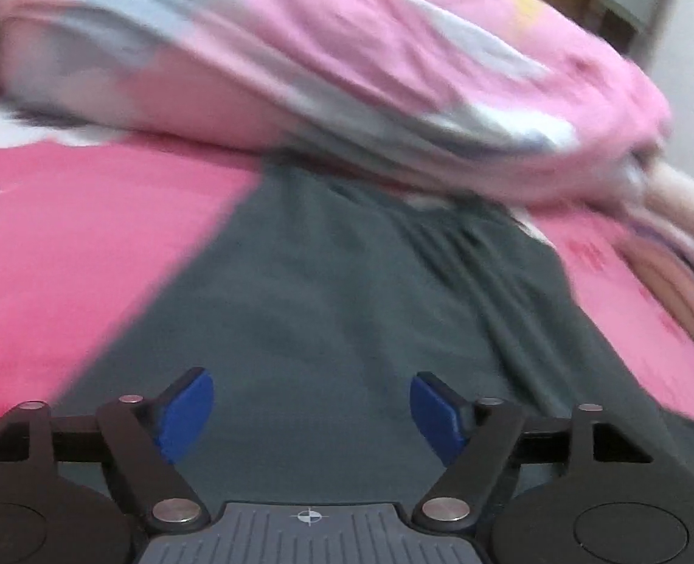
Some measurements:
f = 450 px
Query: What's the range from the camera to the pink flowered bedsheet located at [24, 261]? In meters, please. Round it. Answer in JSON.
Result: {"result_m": 0.26}
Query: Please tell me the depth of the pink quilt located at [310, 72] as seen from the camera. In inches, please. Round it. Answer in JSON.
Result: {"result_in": 18}
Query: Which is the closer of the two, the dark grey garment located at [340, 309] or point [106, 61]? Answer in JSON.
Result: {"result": "dark grey garment located at [340, 309]"}
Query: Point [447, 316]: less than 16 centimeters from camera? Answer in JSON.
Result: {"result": false}
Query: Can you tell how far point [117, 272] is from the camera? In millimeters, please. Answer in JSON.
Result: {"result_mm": 284}
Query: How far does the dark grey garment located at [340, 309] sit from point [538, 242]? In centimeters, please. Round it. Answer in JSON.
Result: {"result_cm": 34}
